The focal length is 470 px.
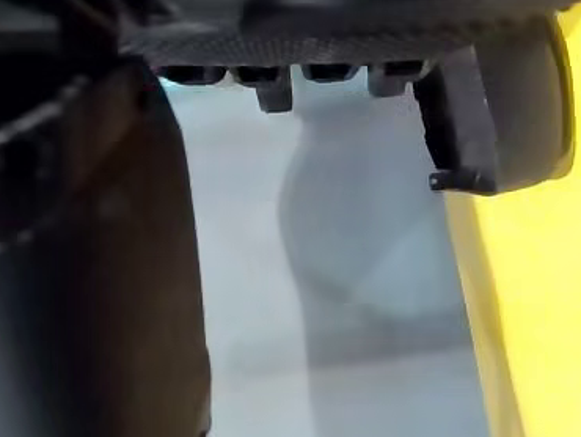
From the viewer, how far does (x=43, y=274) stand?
0.138 feet

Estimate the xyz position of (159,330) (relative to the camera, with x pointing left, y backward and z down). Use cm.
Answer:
(1.6, -6.0, 1.4)

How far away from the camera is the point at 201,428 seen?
8.0cm

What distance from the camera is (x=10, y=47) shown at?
4.8 centimetres

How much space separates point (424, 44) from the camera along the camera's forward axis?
74 mm

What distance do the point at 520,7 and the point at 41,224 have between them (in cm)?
6.0

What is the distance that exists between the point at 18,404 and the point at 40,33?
0.038 meters

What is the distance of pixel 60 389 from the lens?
4.6 centimetres

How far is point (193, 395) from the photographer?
7.2 centimetres

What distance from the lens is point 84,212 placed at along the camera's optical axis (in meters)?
0.045

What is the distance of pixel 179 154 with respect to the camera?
72mm

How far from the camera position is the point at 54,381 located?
0.045 m

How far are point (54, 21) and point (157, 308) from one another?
0.117 feet

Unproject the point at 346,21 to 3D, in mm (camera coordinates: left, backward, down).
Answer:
(-8, -62, -26)

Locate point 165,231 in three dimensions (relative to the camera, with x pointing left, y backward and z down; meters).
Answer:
(0.016, -0.062, 0.002)

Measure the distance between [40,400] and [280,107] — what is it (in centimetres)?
10.2

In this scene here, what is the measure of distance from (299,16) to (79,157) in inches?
1.34
